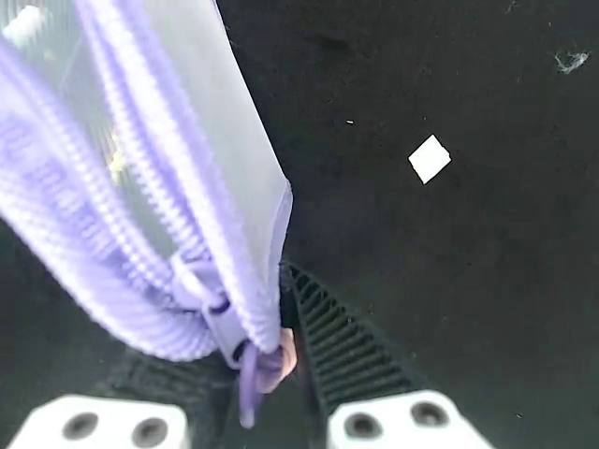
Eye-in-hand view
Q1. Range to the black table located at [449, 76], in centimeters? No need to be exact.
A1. Around 27 centimeters

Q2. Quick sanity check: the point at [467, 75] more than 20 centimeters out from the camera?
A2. Yep

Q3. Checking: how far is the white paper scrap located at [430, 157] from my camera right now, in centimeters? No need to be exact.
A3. Around 28 centimeters

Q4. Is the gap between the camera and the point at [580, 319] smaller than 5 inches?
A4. Nope

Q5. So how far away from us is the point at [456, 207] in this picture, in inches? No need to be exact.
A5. Around 11 inches

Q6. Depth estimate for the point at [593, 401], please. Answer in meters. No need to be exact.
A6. Around 0.32 meters

